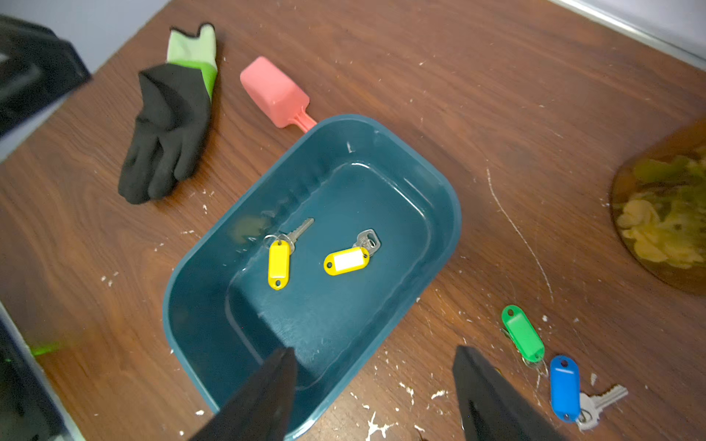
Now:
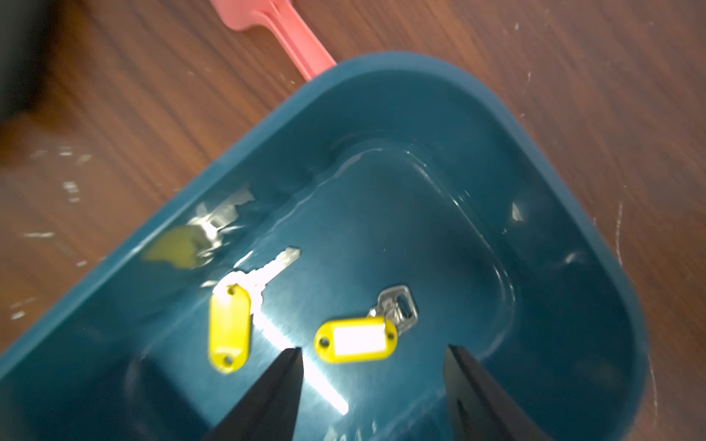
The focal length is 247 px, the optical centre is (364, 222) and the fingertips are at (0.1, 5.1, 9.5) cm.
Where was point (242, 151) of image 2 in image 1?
[274, 168]
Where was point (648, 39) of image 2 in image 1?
[479, 92]
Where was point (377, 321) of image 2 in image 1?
[357, 249]
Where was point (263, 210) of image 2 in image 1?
[294, 196]
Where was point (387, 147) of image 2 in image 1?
[352, 161]
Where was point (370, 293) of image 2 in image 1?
[353, 236]
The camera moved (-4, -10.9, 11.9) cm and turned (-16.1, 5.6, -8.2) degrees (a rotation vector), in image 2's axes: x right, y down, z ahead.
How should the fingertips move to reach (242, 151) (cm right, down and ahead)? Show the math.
In image 1: (274, 168)
Lens distortion: small, but non-square pixels can throw off triangulation
Depth ≈ 8.4 cm
Right of the camera ≈ -4.2 cm
Down from the camera ≈ -2.2 cm
From the fingertips = (right, down, depth) − fingertips = (-4.2, -2.2, 8.4) − (0.1, 5.1, 9.5) = (-4.3, -7.3, -1.1) cm
Is that point where the fingertips would close? no
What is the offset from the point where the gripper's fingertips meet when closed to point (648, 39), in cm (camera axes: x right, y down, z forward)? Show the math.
In image 1: (479, 92)
Lens distortion: small
Without the rotation = (479, 92) rotated by (16.1, -5.6, 8.2) degrees = (496, 16)
Disparity in x = 496 − 648 = -152 px
Pixels from centre = 496 − 364 = 132 px
Depth = (focal length × move right − pixels from centre × move ahead) / disparity = (247 × (-4) − 132 × 11.9) / (-152) = (-988 − 1570.8) / (-152) = -2558.8 / (-152) = 16.8 cm
Right of the camera ≈ 19.3 cm
Down from the camera ≈ -11.7 cm
From the fingertips = (right, down, depth) − fingertips = (19.3, -11.7, 16.8) − (0.1, 5.1, 9.5) = (19.2, -16.8, 7.3) cm
Is that point where the fingertips would close? no
